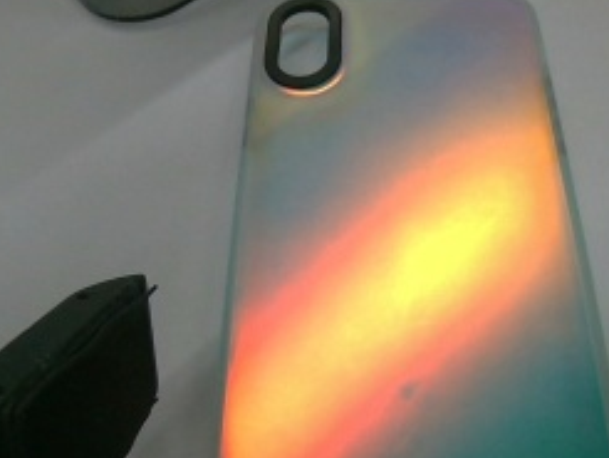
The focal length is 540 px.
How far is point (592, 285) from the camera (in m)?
0.121
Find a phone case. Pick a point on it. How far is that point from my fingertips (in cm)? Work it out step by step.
Where the fingertips would meet: at (383, 300), depth ≈ 11.4 cm
Phone case: at (417, 303), depth ≈ 11.8 cm
Ahead = object depth - fingertip depth = 11.8 - 11.4 = 0.4 cm
Right of the fingertips ≈ 0.8 cm
Down from the fingertips ≈ 0.1 cm
Distance = √(ahead² + right² + down²) = √(0.4² + 0.8² + 0.1²) = 0.9 cm
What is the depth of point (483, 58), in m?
0.149
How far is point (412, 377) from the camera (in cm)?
11.2
